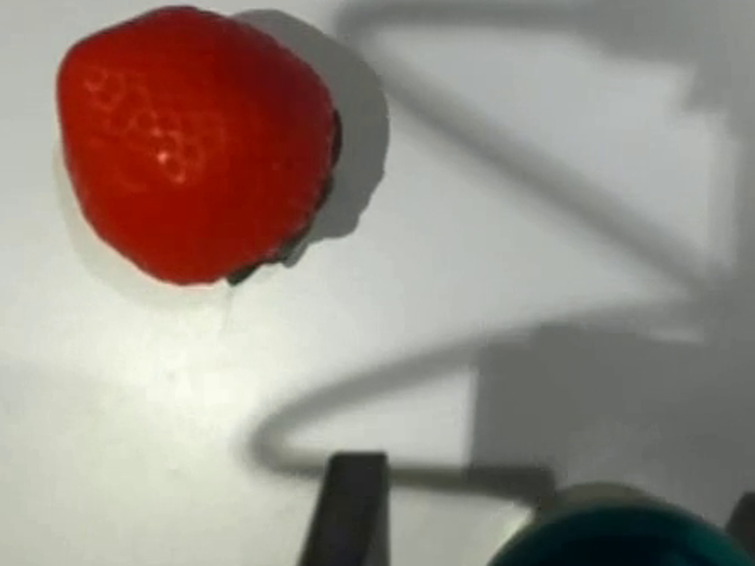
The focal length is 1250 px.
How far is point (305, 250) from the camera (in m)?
0.238
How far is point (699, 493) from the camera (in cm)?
23.9
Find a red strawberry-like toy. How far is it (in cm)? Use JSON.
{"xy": [203, 135], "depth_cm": 19.3}
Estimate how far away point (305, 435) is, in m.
0.240
